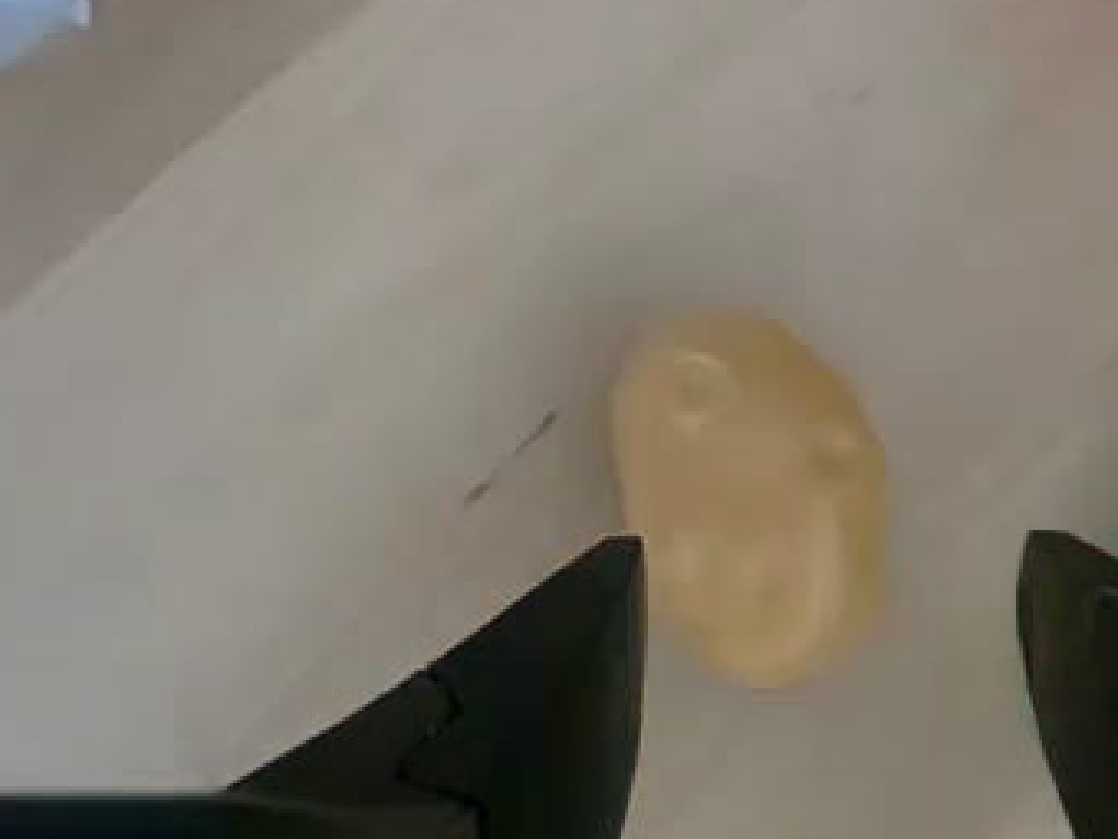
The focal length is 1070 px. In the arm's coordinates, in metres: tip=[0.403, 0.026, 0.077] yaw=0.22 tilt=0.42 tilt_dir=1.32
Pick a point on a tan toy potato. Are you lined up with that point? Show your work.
Tan toy potato: at (748, 449)
Going straight down, the gripper lands at: (718, 533)
Offset right in the image ≈ 0.005 m
Offset up in the image ≈ 0.012 m
Image right, in the arm's axes = (cos(yaw), sin(yaw)) = (cos(0.22), sin(0.22)) = (0.976, 0.218)
Image up, in the arm's axes = (-sin(yaw), cos(yaw)) = (-0.218, 0.976)
Move = offset right × image right + offset up × image up = 0.005 × (0.976, 0.218) + 0.012 × (-0.218, 0.976) = (0.002, 0.013) m
New position = tip + move = (0.403, 0.026) + (0.002, 0.013) = (0.405, 0.039) m
Distance to move = √(0.002² + 0.013²) = 0.013 m
Lined up (within 0.02 m)? 0.013 < 0.02, so yes
